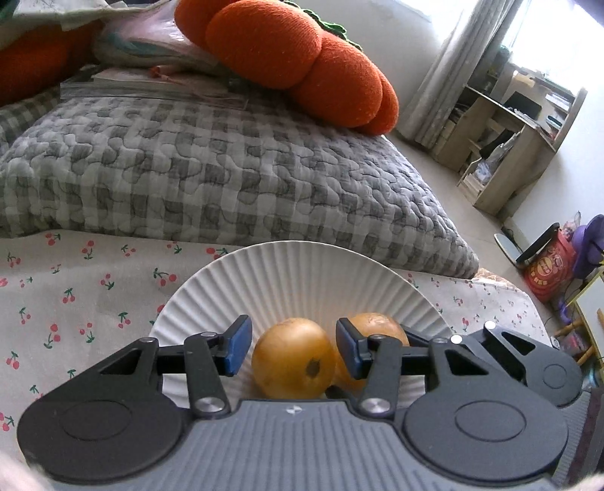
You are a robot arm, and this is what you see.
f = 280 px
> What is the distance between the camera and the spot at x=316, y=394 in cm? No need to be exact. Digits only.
14
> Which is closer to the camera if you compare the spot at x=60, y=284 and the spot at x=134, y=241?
spot at x=60, y=284
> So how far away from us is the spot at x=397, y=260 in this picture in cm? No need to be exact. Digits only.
29
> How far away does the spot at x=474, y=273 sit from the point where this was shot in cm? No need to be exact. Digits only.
35
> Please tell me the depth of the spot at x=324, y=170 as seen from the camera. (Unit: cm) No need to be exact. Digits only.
25
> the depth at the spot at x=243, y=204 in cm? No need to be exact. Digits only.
22
